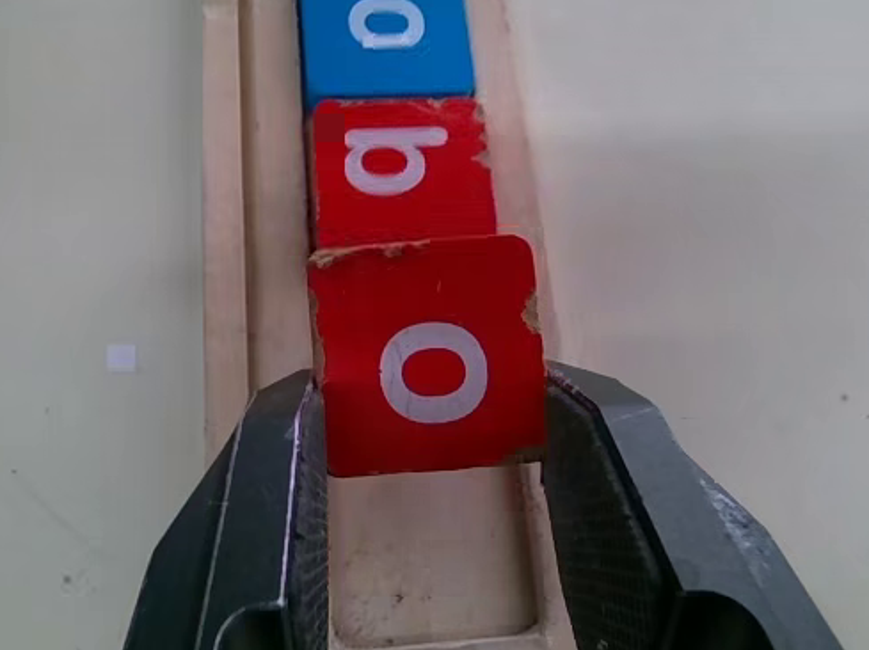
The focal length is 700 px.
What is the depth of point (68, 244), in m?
0.13
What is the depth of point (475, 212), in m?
0.12
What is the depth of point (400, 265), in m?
0.10
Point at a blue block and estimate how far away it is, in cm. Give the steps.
Position in the image: (398, 2)
Edge pixels: (302, 34), (467, 19)
Span in the image = √((467 - 302)² + (34 - 19)²) = 166 px
True span ≈ 3.2 cm
Distance from the camera = focal length · true span / span in the image = 700 · 3.2 / 166 = 13.5 cm
